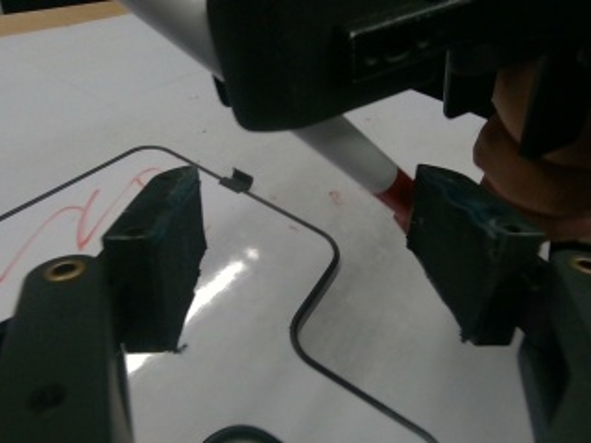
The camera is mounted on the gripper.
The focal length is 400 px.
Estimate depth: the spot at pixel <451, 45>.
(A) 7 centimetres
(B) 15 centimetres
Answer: (A)
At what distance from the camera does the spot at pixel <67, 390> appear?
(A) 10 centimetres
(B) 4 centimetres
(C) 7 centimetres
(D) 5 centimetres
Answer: (D)
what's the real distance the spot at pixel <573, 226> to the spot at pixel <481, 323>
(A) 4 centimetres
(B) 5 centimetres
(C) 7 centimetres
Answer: (C)
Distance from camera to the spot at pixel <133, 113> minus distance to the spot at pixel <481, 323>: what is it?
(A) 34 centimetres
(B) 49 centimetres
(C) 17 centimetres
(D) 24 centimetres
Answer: (D)
